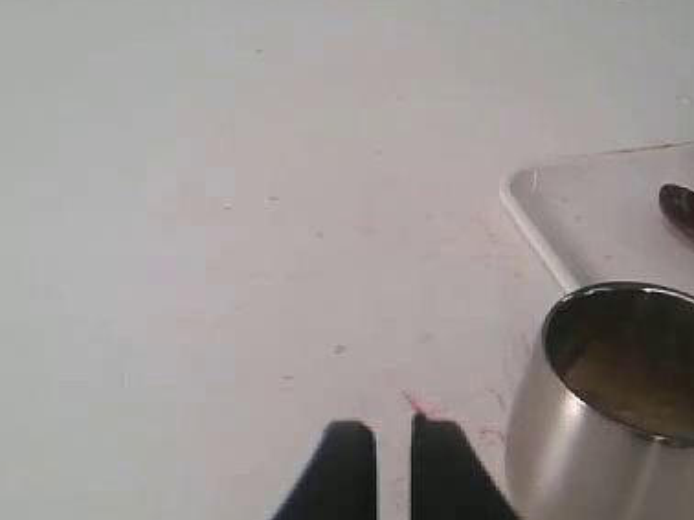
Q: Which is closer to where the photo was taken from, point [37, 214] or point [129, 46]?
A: Point [37, 214]
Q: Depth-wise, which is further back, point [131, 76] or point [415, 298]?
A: Point [131, 76]
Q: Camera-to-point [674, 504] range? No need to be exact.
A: Approximately 324 mm
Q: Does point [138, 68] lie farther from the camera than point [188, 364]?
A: Yes
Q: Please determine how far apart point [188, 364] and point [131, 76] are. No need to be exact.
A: Approximately 277 mm
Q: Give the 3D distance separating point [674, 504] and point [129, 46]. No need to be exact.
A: Approximately 503 mm
